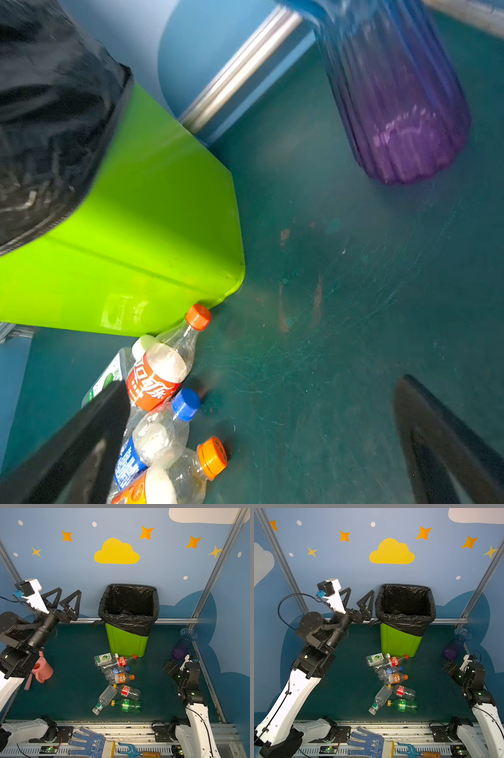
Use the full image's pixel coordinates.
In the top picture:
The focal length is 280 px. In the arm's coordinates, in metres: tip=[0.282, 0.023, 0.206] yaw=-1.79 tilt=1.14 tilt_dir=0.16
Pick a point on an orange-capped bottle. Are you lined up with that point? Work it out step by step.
Orange-capped bottle: pixel (196, 472)
Going straight down, the gripper lands at: (401, 401)
Offset right in the picture ≈ -0.206 m
Offset up in the picture ≈ -0.055 m
Picture right, in the arm's axes = (cos(yaw), sin(yaw)) = (cos(-1.79), sin(-1.79)) = (-0.217, -0.976)
Picture up, in the arm's axes = (-sin(yaw), cos(yaw)) = (0.976, -0.217)
Move = offset right × picture right + offset up × picture up = -0.206 × (-0.217, -0.976) + (-0.055) × (0.976, -0.217) = (-0.009, 0.213) m
New position = tip + move = (0.282, 0.023) + (-0.009, 0.213) = (0.273, 0.236) m
Distance to move = √((-0.009)² + 0.213²) = 0.213 m
Lined up (within 0.02 m)? 0.213 ≥ 0.02, so no
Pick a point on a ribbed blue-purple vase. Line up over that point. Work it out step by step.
Ribbed blue-purple vase: pixel (396, 109)
Going straight down, the gripper lands at: (401, 401)
Offset right in the picture ≈ 0.067 m
Offset up in the picture ≈ 0.184 m
Picture right, in the arm's axes = (cos(yaw), sin(yaw)) = (cos(-1.79), sin(-1.79)) = (-0.217, -0.976)
Picture up, in the arm's axes = (-sin(yaw), cos(yaw)) = (0.976, -0.217)
Move = offset right × picture right + offset up × picture up = 0.067 × (-0.217, -0.976) + 0.184 × (0.976, -0.217) = (0.165, -0.105) m
New position = tip + move = (0.282, 0.023) + (0.165, -0.105) = (0.447, -0.082) m
Distance to move = √(0.165² + (-0.105)²) = 0.196 m
Already lined up (within 0.02 m)? 0.196 ≥ 0.02, so no
